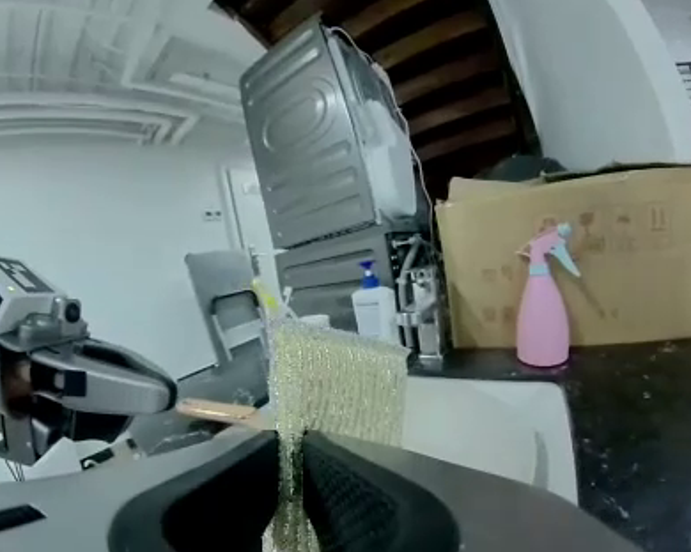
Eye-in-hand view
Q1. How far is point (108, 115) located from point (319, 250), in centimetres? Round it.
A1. About 203 centimetres, straight-line.

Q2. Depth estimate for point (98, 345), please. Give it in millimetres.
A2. About 160 millimetres from the camera.

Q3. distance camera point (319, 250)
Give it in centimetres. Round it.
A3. It's about 98 centimetres away.

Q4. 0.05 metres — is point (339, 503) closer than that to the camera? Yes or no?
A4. No

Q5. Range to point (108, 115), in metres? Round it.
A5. Close to 1.38 metres.

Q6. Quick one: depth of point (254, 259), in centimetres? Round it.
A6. The depth is 273 centimetres.

